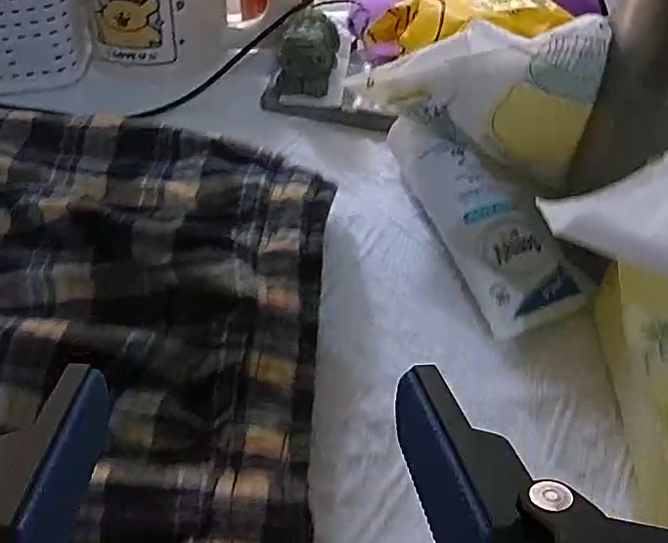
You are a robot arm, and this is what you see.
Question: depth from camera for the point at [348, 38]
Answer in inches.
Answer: 14.2

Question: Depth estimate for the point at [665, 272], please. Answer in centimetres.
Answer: 14.0

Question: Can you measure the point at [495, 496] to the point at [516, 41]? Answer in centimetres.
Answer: 17.9

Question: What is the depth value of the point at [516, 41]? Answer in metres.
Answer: 0.209

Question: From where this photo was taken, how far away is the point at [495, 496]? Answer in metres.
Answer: 0.083

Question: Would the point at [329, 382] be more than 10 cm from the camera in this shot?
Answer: Yes.

